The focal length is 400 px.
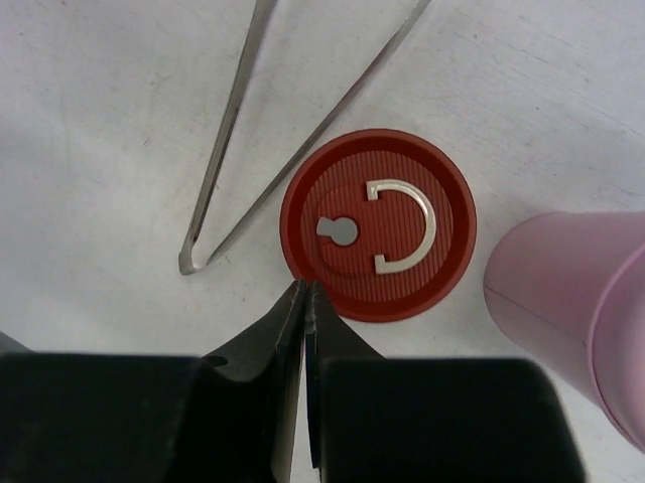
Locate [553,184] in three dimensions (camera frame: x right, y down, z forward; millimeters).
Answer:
(167, -45, 282)

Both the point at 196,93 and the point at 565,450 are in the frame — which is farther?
the point at 196,93

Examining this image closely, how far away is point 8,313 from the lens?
1.087 ft

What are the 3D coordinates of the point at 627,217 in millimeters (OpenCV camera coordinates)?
(146, -14, 187)

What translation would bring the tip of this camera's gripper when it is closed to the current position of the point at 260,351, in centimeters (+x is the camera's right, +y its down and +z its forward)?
(-0.7, 0.5, -6.6)

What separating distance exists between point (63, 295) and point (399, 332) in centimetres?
27.6

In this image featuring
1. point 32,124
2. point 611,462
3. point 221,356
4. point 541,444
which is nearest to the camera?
point 541,444

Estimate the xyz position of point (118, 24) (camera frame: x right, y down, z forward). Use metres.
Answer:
(-0.159, -0.173, 0.303)

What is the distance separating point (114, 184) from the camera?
1.028ft

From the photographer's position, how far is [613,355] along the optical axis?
0.467ft

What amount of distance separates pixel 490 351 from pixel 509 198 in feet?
0.378

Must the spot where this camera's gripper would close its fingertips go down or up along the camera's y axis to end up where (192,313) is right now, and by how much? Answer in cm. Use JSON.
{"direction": "down", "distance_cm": 3.6}

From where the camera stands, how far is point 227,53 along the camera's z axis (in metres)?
0.297

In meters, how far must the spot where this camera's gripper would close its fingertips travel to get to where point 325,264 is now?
0.093

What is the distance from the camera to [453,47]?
0.282 m

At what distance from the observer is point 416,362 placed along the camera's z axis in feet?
0.116

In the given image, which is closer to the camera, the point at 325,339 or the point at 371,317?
the point at 325,339

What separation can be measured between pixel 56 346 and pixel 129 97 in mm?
216

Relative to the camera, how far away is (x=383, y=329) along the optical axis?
0.302 m

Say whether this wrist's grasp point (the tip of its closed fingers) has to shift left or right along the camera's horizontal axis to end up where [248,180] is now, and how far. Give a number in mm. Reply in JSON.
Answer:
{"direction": "left", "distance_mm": 51}

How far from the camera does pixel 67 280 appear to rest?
324mm

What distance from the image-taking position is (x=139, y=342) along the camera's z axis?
32.2cm

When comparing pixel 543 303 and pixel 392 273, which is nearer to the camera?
pixel 543 303

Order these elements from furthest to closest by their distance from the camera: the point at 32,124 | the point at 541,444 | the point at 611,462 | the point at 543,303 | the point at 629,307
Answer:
1. the point at 32,124
2. the point at 611,462
3. the point at 543,303
4. the point at 629,307
5. the point at 541,444

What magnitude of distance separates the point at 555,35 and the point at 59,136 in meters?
0.383

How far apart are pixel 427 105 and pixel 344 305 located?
0.160 metres

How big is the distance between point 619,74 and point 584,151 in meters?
0.056
